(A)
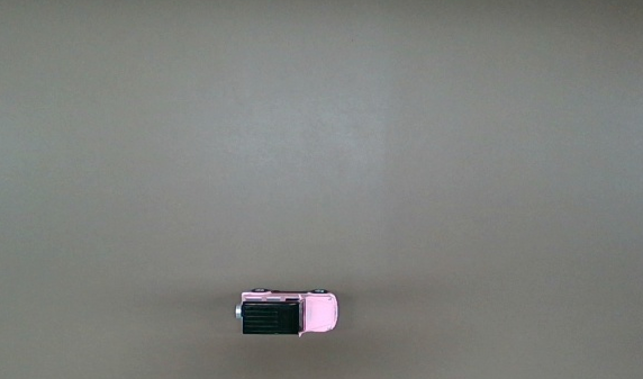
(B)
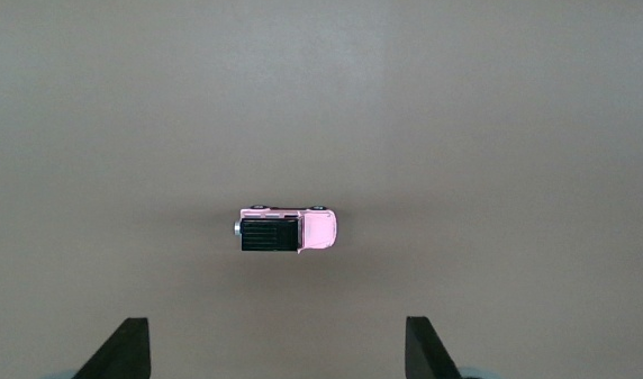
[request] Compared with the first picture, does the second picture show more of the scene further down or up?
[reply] down
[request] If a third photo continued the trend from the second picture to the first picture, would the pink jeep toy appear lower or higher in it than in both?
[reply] lower
